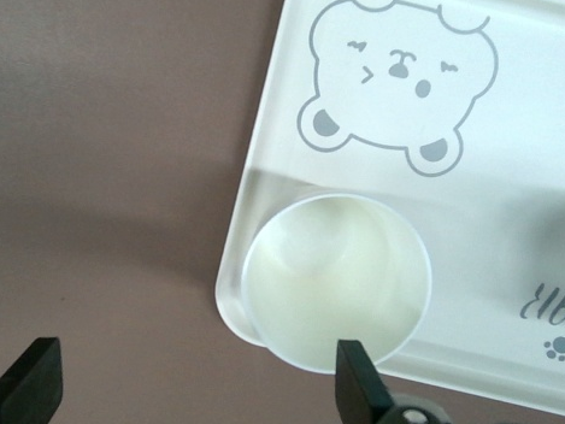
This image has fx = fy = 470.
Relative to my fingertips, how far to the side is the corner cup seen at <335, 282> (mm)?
From here, 72 mm to the right.
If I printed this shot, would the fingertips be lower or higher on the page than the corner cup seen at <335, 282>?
The fingertips are lower in the shot.
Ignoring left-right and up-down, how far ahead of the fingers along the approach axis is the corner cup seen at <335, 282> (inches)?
Around 4.1 in forward.
